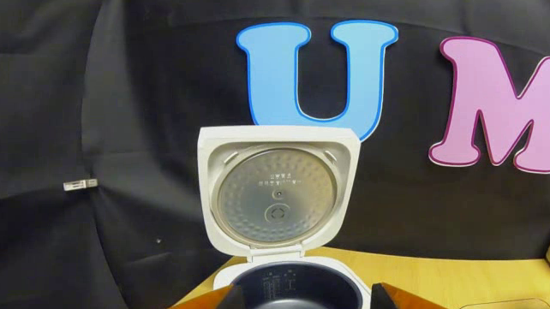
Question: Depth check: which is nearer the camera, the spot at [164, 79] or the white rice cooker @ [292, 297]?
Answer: the white rice cooker @ [292, 297]

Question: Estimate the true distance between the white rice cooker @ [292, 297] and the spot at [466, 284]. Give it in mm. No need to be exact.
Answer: 395 millimetres

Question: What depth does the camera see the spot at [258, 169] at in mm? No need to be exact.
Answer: 390 millimetres

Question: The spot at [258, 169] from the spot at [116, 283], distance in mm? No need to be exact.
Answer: 660 millimetres

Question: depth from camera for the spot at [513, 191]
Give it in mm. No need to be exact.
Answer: 421 millimetres

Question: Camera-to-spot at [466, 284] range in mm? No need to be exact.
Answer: 437 millimetres

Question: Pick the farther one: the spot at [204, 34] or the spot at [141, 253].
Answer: the spot at [141, 253]

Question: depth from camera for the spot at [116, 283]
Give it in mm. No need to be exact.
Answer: 636 millimetres

